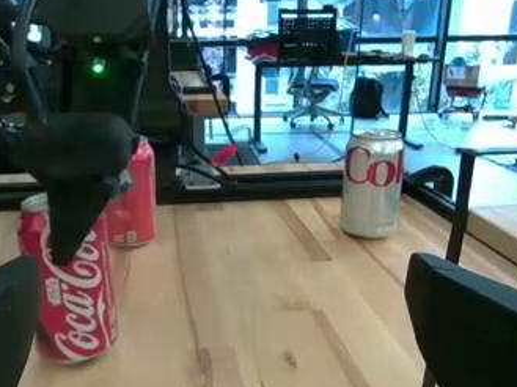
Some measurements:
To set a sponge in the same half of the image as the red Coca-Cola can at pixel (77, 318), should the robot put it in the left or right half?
Left.
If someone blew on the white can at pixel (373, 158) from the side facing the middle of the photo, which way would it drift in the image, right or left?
Right.
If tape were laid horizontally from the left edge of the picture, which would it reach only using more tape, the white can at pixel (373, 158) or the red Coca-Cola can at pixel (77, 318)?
The white can.
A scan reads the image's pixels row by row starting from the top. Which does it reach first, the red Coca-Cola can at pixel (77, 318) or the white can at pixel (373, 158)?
The white can.
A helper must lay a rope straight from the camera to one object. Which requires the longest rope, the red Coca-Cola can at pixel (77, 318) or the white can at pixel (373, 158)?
The white can.
